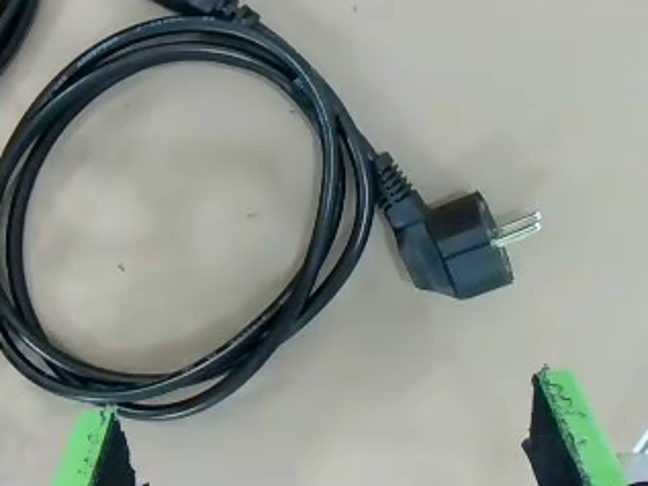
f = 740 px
* **pixel (x=17, y=123) observed depth:** 27.3 centimetres
* **lens-to-pixel (x=630, y=19) distance:** 28.1 centimetres
* **depth to pixel (x=330, y=178):** 27.2 centimetres
